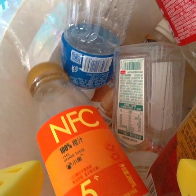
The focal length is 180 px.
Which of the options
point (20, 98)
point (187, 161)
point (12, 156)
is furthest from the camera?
point (20, 98)

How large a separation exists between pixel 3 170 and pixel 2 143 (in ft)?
0.310

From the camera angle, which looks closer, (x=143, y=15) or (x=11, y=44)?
(x=11, y=44)

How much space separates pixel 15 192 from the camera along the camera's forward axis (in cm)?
6.8

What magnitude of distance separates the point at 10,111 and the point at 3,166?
50 mm

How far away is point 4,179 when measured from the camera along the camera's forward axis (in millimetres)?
71

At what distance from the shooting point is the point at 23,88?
190 mm

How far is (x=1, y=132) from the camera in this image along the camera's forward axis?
16.6 centimetres

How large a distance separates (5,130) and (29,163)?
98 mm

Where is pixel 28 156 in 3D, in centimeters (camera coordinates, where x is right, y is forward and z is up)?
(-6.8, 17.4, -5.7)

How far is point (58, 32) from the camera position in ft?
0.636

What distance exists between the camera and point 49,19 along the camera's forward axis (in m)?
0.181

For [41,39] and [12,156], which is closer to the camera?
[12,156]

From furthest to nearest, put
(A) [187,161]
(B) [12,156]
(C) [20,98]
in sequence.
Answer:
1. (C) [20,98]
2. (B) [12,156]
3. (A) [187,161]

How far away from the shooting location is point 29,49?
7.34 inches

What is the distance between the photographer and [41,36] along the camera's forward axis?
0.618ft

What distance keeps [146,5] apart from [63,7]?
8.5 cm

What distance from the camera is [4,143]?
164mm

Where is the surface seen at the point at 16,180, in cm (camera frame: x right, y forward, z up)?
(-3.2, 7.0, -3.2)

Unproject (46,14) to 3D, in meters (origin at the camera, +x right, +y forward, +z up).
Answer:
(-0.050, 0.177, 0.082)

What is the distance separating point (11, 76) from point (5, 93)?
1.8cm

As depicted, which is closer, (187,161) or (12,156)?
(187,161)

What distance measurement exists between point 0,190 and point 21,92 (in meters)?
0.138
